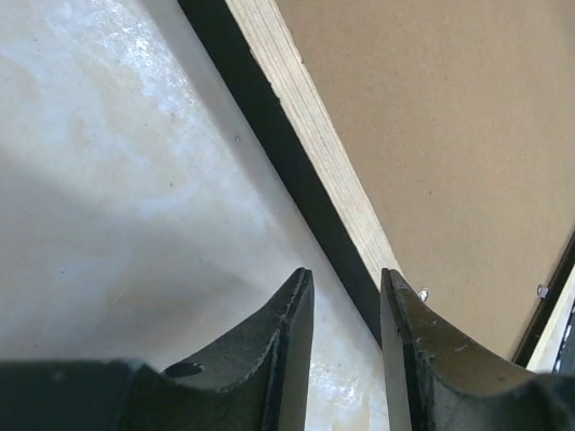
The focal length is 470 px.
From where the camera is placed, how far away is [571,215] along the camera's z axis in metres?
0.340

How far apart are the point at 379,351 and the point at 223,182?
0.382ft

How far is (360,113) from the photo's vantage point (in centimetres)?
17.6

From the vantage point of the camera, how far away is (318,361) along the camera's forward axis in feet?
0.620

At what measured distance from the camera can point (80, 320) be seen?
0.130 meters

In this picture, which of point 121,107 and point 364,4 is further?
point 364,4

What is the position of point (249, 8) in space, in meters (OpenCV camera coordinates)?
(-0.010, -0.056, 0.129)

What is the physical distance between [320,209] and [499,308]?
17.3 cm

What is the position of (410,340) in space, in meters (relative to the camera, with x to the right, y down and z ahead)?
(0.023, 0.024, 0.086)

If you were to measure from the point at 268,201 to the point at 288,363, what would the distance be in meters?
0.087

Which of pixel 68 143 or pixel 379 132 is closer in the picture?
pixel 68 143

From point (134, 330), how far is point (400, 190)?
11.7 centimetres

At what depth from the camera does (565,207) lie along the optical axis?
331mm

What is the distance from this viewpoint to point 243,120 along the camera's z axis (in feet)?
0.508

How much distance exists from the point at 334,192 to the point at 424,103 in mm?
77

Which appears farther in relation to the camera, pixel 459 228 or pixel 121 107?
pixel 459 228

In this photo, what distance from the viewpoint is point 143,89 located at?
5.25 inches

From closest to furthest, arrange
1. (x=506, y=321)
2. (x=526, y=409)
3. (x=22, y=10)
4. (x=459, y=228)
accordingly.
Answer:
(x=526, y=409) → (x=22, y=10) → (x=459, y=228) → (x=506, y=321)

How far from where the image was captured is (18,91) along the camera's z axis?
0.116 meters

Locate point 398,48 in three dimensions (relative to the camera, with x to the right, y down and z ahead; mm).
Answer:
(46, -69, 188)

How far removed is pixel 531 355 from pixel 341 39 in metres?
0.250

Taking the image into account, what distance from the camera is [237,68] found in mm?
140

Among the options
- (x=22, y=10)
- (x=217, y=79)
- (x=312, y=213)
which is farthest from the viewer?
(x=312, y=213)
